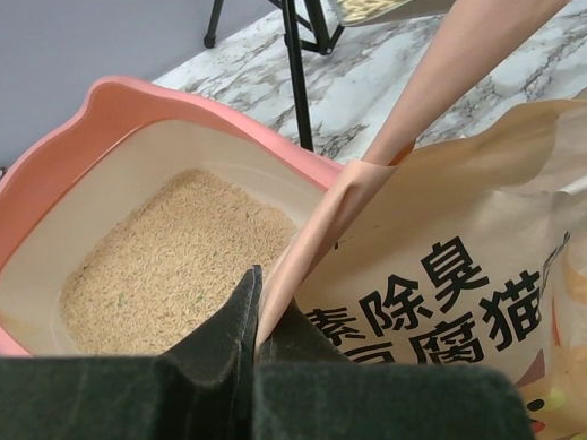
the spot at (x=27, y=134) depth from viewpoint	67.3 cm
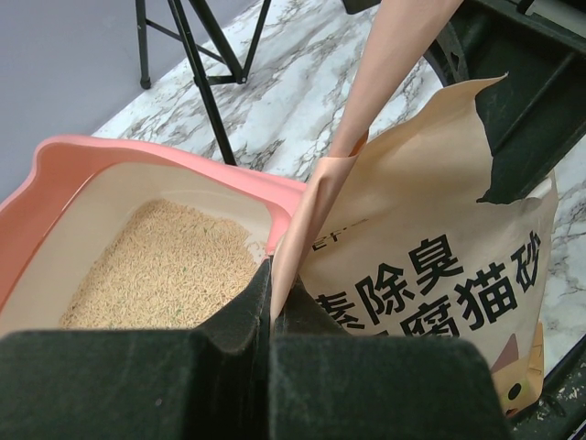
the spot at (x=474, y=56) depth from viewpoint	16.1 cm
